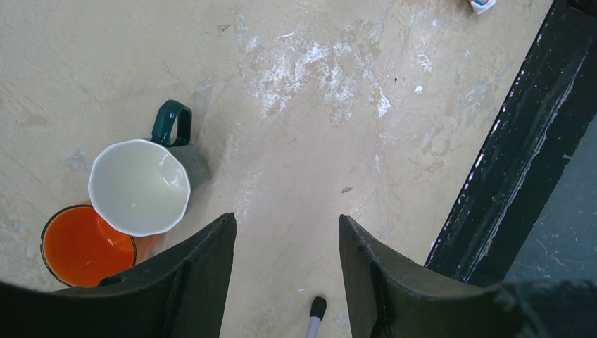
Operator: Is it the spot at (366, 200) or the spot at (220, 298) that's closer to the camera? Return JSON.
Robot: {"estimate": "spot at (220, 298)"}
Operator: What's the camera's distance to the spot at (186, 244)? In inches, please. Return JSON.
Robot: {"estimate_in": 4.0}
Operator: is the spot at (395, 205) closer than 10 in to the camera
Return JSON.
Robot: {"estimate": false}
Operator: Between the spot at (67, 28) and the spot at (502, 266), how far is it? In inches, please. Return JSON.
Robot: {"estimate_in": 23.7}
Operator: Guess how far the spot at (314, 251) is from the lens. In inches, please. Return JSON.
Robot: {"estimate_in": 15.4}
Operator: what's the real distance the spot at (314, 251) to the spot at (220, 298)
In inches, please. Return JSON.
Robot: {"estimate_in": 11.1}
